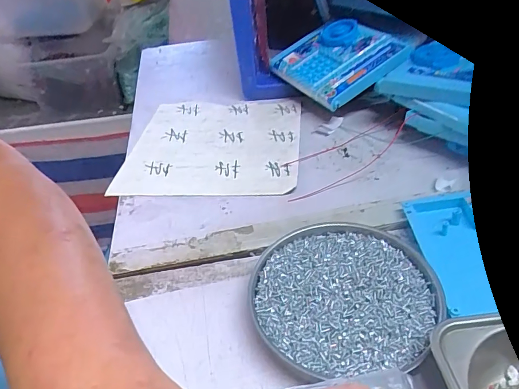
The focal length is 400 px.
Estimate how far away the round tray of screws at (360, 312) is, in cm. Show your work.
Endpoints: (248, 302), (445, 302)
Real size ≈ 14.9 cm
Apparent size = 445 − 248 = 197 px
Depth = focal length × real size ÷ apparent size = 400 × 14.9 ÷ 197 = 30.3 cm
